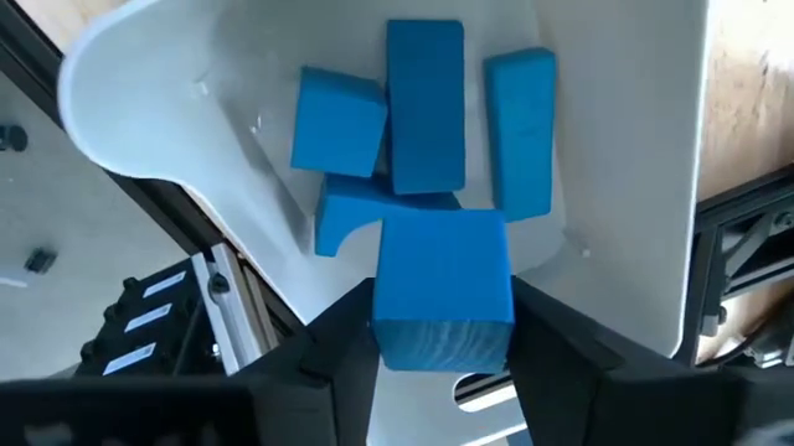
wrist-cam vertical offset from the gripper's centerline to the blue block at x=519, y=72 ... 56 millimetres up.
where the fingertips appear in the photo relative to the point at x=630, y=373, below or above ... Above.
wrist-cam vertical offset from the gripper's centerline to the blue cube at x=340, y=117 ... 42 millimetres up.
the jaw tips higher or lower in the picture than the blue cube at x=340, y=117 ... Lower.
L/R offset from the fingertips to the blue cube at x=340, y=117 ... 32 millimetres left.
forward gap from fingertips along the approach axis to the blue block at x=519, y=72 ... 68 millimetres.
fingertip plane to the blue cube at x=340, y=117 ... 45 millimetres.
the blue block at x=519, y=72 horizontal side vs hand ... Right.
